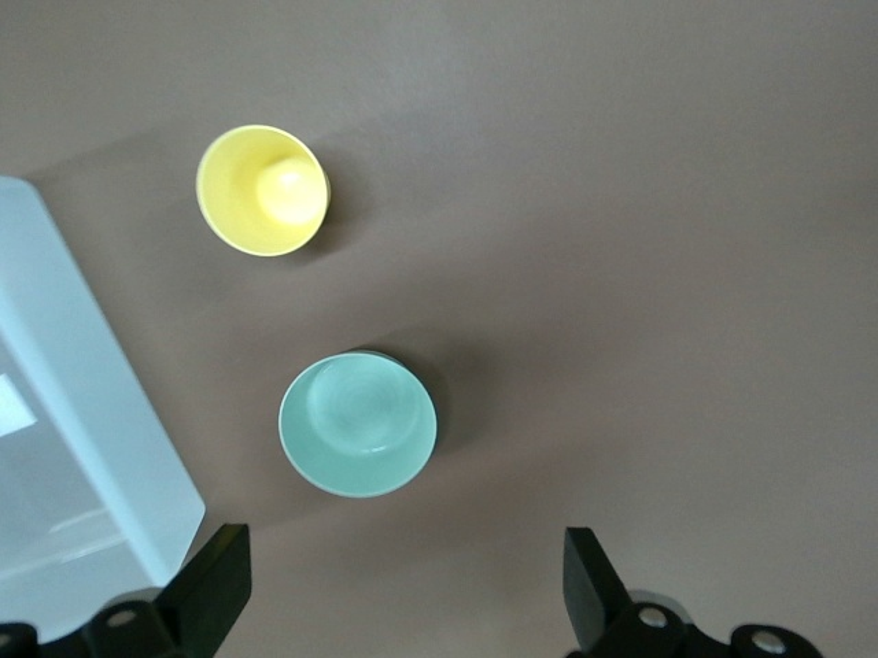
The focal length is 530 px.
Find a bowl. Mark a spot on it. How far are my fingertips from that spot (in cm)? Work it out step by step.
Where the fingertips would meet: at (409, 535), depth ≈ 16.4 cm
Bowl: at (261, 181), depth ≈ 38.3 cm
Ahead = object depth − fingertip depth = 38.3 − 16.4 = 21.9 cm
Right of the fingertips ≈ -12.1 cm
Down from the fingertips ≈ -17.3 cm
Straight-line distance = √(ahead² + right² + down²) = √(21.9² + (-12.1)² + (-17.3)²) = 30.4 cm
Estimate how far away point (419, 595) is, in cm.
50.0
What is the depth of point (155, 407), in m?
0.437
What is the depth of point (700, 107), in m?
0.394
